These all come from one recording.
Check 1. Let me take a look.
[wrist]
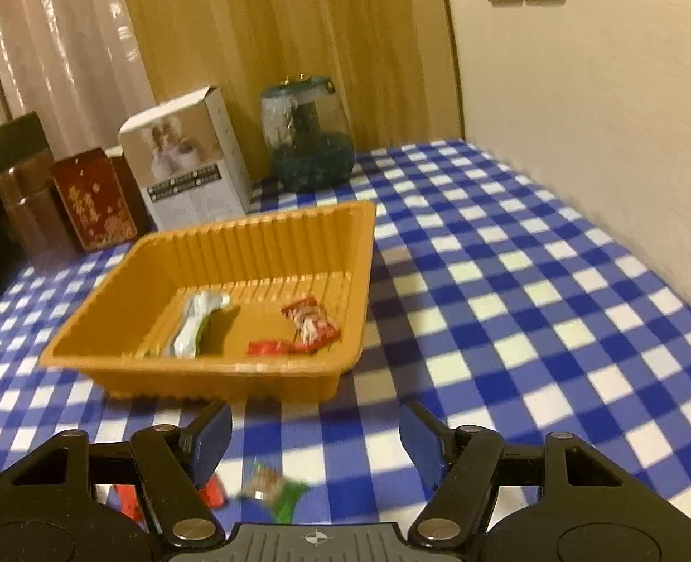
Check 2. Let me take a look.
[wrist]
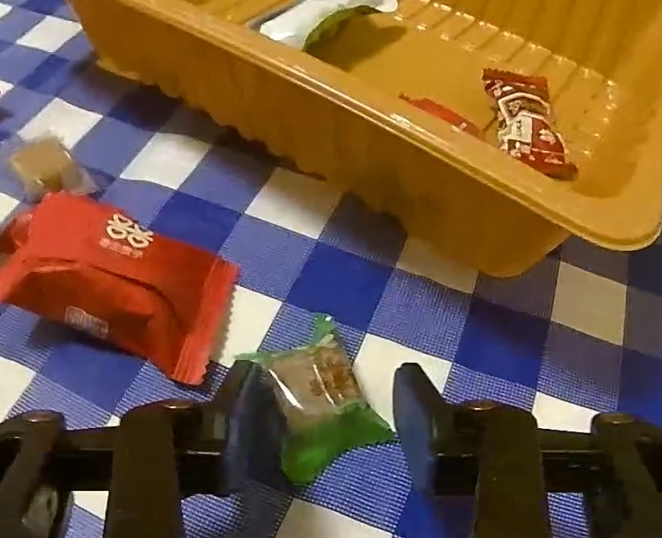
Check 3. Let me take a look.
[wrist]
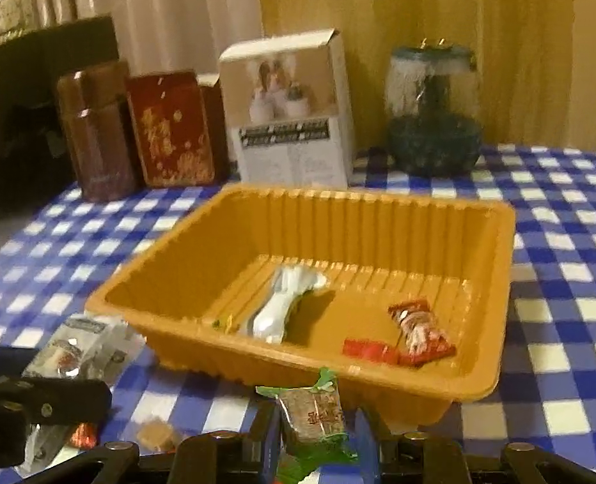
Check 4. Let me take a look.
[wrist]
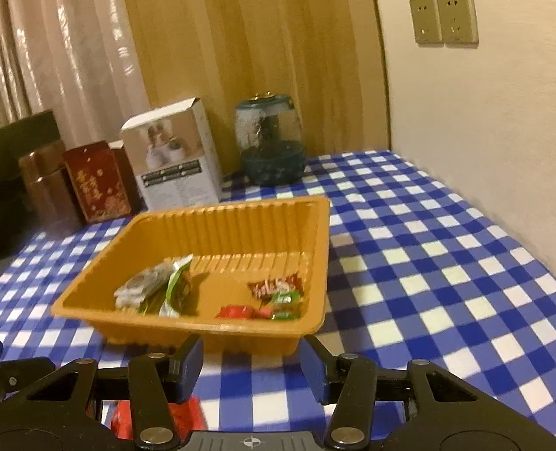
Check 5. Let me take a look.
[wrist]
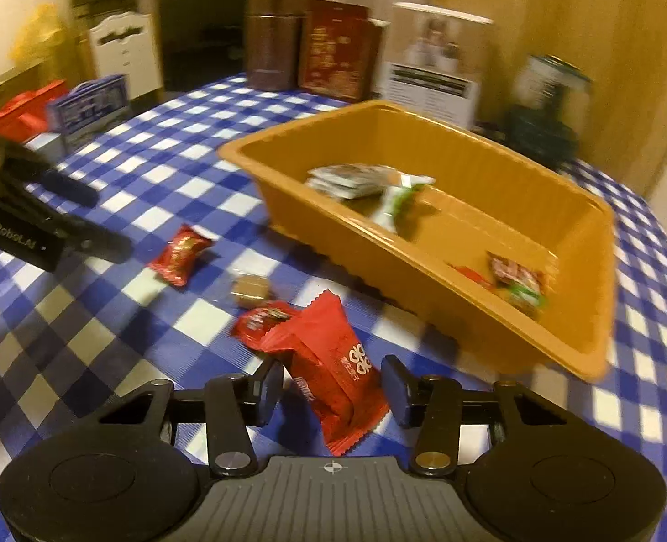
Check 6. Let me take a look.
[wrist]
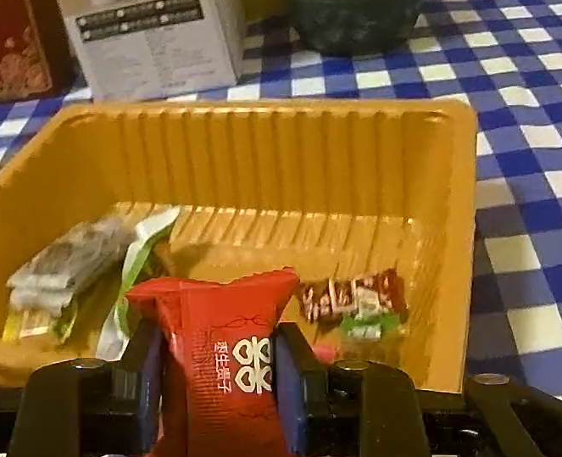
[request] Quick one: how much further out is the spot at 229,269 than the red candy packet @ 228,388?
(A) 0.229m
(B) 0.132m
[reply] A
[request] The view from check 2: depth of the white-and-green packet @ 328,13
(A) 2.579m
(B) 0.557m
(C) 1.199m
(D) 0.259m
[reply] D
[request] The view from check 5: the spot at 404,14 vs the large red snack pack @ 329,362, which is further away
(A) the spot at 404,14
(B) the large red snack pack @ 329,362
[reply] A
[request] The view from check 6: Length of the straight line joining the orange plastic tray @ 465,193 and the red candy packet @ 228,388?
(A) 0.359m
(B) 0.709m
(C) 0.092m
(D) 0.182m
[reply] D
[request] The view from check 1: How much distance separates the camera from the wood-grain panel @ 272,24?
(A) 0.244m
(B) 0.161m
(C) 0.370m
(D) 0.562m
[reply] D
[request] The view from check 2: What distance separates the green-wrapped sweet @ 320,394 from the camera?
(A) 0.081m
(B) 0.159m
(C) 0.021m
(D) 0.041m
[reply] B
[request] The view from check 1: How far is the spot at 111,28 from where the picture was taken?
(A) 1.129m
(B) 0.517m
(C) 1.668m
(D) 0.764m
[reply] A
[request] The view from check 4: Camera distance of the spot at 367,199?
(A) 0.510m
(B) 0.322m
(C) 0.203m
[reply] A
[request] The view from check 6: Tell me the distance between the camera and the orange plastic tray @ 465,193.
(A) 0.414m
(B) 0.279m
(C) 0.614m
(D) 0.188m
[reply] B
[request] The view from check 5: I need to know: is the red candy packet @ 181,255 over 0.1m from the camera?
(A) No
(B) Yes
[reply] B
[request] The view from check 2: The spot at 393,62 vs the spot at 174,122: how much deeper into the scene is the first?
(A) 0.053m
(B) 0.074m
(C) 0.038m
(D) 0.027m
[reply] C
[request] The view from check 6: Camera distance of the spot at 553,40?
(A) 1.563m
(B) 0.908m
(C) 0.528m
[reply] C
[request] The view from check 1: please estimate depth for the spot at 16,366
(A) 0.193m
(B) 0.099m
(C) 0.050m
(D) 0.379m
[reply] D
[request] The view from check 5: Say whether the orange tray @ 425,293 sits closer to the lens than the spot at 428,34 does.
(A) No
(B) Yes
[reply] B
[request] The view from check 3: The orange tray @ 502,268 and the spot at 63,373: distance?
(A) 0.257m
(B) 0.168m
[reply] A
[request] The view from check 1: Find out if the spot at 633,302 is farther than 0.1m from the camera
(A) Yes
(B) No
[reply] A
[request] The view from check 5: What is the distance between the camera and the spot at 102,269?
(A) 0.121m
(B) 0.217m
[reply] B
